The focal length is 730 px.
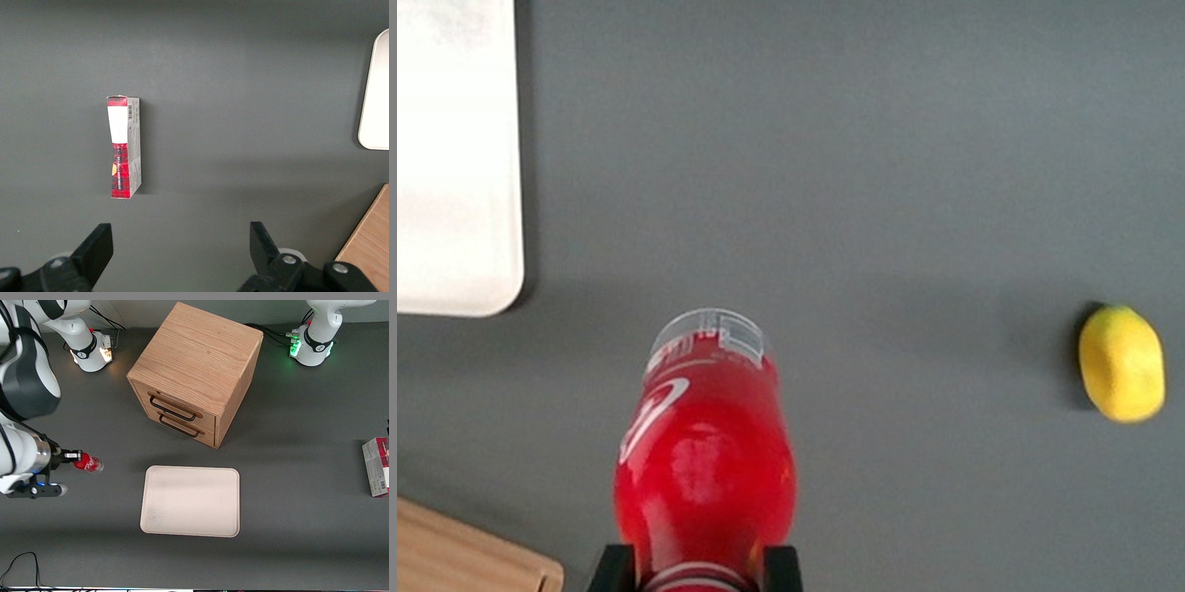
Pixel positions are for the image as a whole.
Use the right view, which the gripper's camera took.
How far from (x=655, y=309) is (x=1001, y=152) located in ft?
0.829

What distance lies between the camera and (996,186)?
49.9 centimetres

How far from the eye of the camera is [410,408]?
506mm

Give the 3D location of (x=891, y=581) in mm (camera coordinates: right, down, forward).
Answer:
(83, 239, 603)

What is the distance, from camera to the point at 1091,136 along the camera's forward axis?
1.624 feet

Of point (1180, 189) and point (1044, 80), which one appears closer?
point (1044, 80)

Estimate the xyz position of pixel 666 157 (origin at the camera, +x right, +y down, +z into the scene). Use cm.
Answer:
(-8.0, -8.8, 46.8)

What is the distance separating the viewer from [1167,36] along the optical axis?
479 mm

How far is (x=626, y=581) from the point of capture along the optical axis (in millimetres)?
137

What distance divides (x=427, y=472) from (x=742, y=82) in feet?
1.203

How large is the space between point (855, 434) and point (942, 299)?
0.120m

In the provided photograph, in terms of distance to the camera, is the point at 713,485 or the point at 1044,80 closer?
the point at 713,485

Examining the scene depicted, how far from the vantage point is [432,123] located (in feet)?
1.459

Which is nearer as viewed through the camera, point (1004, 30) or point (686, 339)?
point (686, 339)

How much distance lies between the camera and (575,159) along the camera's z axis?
0.463 metres

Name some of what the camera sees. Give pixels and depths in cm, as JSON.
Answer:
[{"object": "bottle", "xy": [702, 479], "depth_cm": 17.1}]

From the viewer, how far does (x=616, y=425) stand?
0.528 meters

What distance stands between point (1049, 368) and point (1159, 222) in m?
0.124
